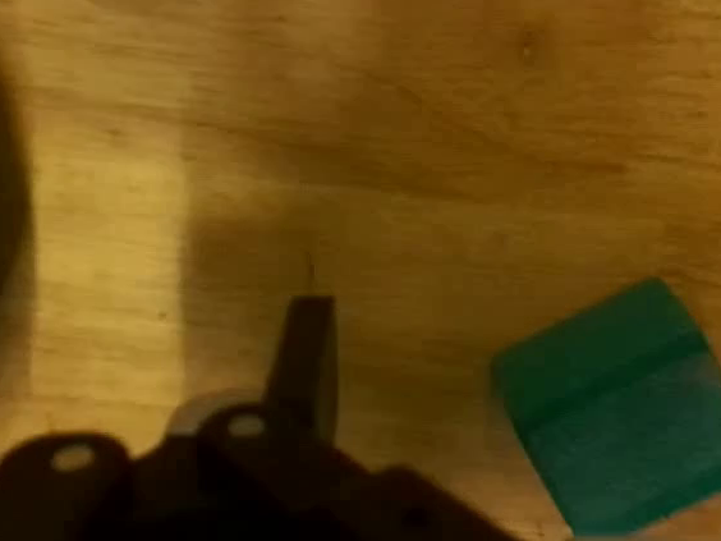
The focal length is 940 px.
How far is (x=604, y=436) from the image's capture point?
172 millimetres

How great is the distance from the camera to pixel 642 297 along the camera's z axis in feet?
0.61

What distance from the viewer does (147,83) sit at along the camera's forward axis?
0.18 m

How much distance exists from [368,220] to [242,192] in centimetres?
2.6

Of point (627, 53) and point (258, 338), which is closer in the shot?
point (627, 53)

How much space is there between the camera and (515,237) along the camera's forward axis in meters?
0.19

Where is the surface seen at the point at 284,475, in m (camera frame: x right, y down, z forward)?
(-0.008, 0.022, 0.103)

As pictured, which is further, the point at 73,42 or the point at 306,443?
the point at 73,42

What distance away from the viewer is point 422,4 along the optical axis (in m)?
0.18

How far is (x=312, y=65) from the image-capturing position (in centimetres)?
18.1

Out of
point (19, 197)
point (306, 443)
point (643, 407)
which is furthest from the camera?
point (19, 197)

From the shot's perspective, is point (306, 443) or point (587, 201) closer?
point (306, 443)

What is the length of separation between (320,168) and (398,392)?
5.1 cm

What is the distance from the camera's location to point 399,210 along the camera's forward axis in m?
0.19

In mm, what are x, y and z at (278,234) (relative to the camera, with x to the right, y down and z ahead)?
(-16, -7, 192)

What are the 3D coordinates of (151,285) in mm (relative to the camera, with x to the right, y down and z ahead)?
(-43, 3, 196)

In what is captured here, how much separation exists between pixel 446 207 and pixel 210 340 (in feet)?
0.19

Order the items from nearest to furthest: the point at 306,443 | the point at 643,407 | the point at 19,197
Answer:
the point at 306,443 < the point at 643,407 < the point at 19,197

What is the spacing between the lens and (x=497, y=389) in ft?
0.62

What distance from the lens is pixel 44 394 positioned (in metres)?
0.20

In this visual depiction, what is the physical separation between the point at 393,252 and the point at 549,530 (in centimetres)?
7.6

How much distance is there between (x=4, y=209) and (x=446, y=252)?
8.8 centimetres

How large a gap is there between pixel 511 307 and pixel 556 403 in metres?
0.03
